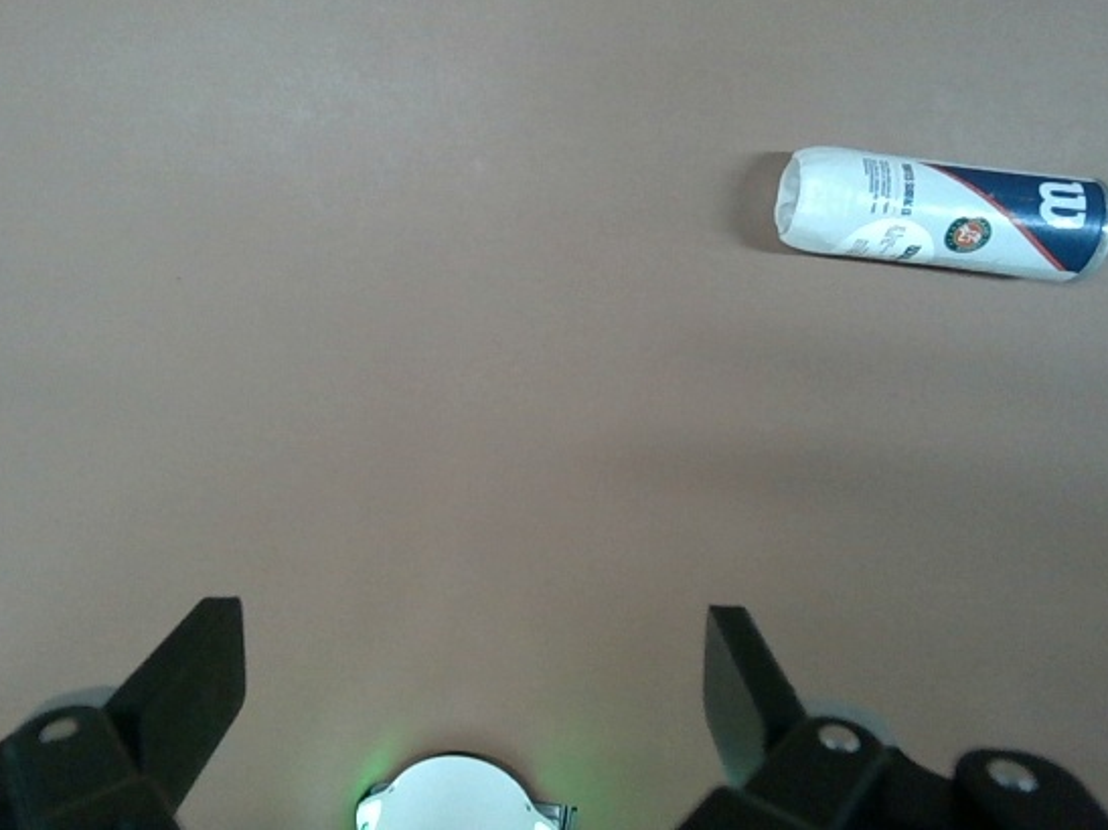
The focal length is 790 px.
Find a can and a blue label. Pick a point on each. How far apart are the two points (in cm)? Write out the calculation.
Can: pixel (849, 201), depth ≈ 53.8 cm
Blue label: pixel (1060, 213), depth ≈ 53.1 cm
Gap in the image plane ≈ 14.3 cm
Depth gap = 53.8 − 53.1 = 0.7 cm
Straight-line distance = √(gap in the image plane² + depth gap²) = √(14.3² + 0.7²) = 14.3 cm
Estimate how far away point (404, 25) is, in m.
0.601
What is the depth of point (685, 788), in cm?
71.5
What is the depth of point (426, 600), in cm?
69.3
